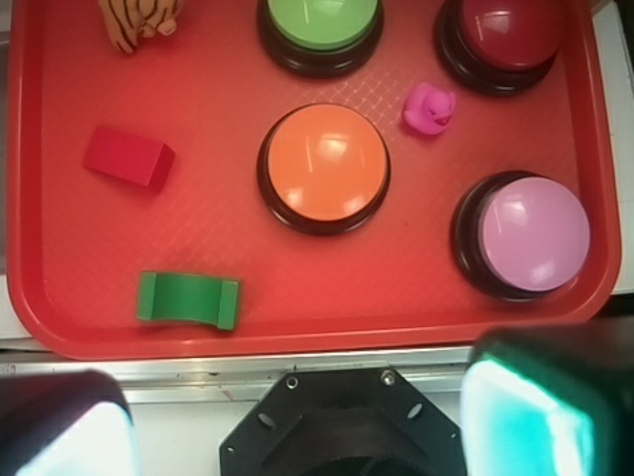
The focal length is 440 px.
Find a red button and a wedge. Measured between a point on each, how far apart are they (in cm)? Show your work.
Red button: at (510, 26), depth ≈ 27.7 cm
Wedge: at (128, 157), depth ≈ 28.6 cm
Difference in the image plane ≈ 26.2 cm
Depth difference = 28.6 - 27.7 = 0.9 cm
Straight-line distance = √(difference in the image plane² + depth difference²) = √(26.2² + 0.9²) = 26.2 cm
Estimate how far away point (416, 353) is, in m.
0.289
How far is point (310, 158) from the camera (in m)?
0.266
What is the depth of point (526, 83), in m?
0.294
